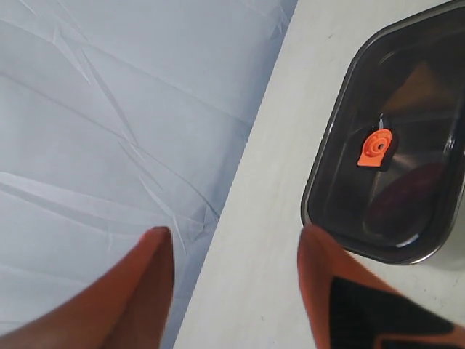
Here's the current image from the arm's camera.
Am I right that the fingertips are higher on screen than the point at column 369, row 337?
yes
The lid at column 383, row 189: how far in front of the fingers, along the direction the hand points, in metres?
0.220 m
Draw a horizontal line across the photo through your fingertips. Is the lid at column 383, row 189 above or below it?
above
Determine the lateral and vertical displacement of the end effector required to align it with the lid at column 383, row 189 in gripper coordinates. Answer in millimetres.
right: 148 mm, down: 81 mm
